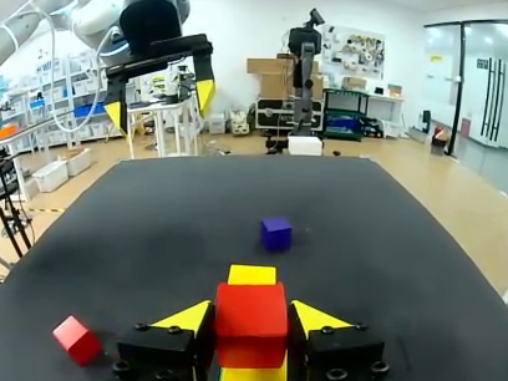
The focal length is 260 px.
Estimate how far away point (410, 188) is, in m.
2.273
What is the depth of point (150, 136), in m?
3.706
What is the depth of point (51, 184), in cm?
218.6
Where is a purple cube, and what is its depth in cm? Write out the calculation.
Location: (275, 229)
Edge pixels: (276, 218), (276, 250)
Apparent size = 250 - 218 = 32 px
Real size ≈ 4.1 cm
Distance from the camera = focal length · real size / apparent size = 260 · 4.1 / 32 = 33.3 cm
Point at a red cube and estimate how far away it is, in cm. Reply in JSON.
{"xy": [250, 318], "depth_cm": 9.7}
